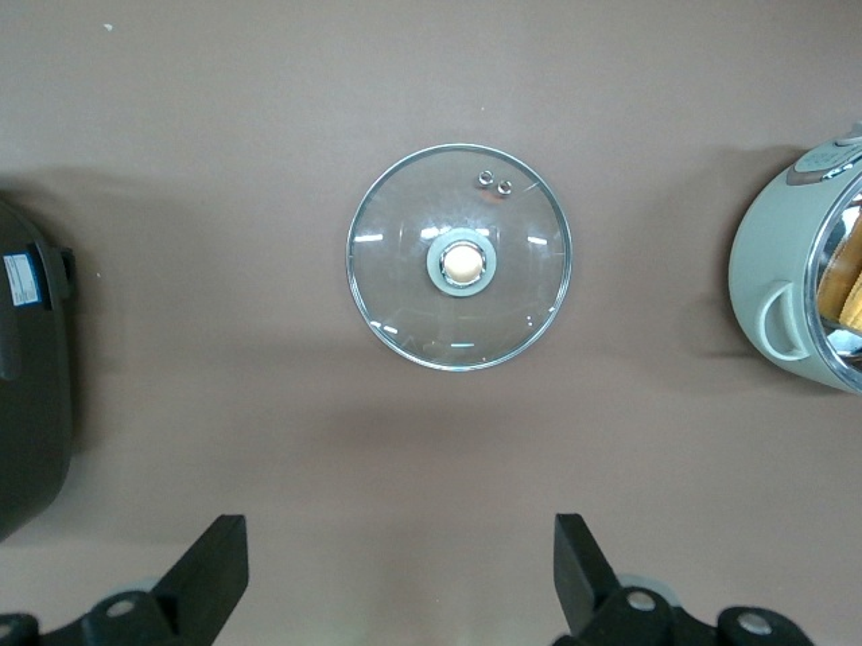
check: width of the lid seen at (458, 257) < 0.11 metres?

nope

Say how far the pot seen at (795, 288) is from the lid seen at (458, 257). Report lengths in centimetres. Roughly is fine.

30 centimetres

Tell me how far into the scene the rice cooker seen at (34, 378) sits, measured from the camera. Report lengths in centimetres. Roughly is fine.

48 centimetres

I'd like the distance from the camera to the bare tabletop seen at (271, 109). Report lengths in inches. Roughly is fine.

21 inches

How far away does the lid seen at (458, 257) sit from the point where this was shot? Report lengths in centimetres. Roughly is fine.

51 centimetres

